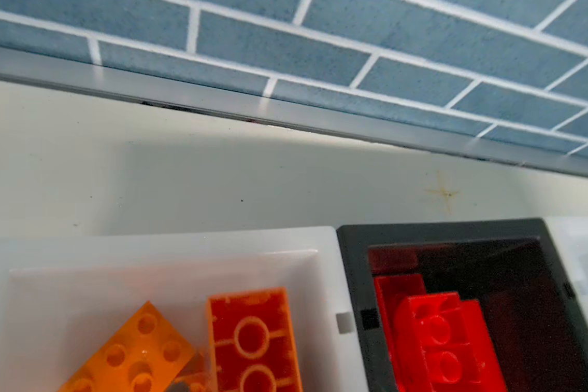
fingertip-to-white bin at pixel x=159, y=247 distance (metres): 0.056
